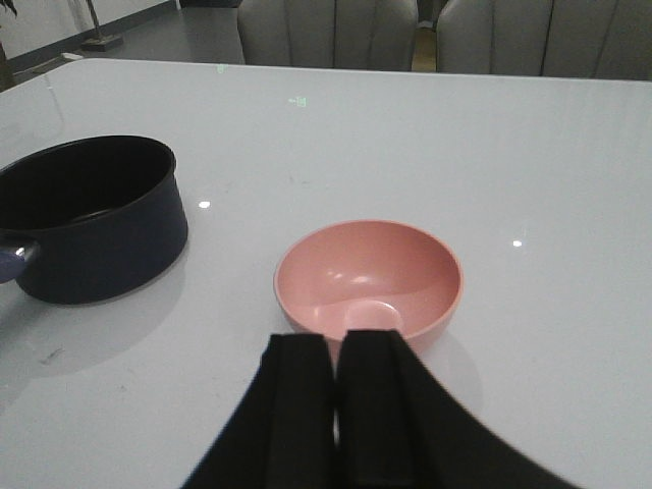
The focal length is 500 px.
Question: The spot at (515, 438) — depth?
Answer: The spot at (515, 438) sits about 31.1 cm away.

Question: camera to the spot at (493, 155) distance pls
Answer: Somewhere near 61.0 cm.

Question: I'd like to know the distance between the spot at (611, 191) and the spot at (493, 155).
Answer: It comes to 13.5 cm.

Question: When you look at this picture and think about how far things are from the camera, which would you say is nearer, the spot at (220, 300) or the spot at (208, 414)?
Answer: The spot at (208, 414) is the nearer one.

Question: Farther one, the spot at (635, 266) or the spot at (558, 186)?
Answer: The spot at (558, 186), I'd say.

